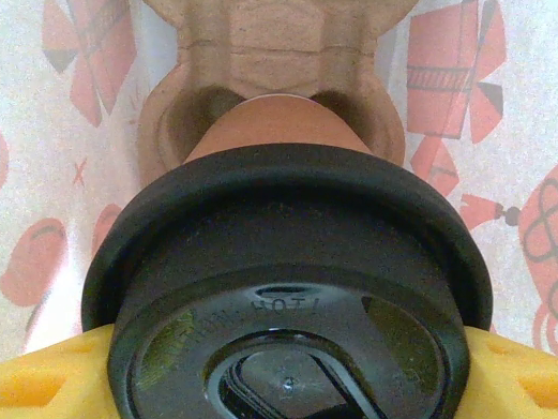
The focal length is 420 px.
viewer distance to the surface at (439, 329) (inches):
2.8
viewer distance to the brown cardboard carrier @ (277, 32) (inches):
6.0
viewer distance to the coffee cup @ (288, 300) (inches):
2.7
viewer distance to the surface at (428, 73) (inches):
6.5
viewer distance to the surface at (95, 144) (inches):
5.7
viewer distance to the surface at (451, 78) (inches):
5.8
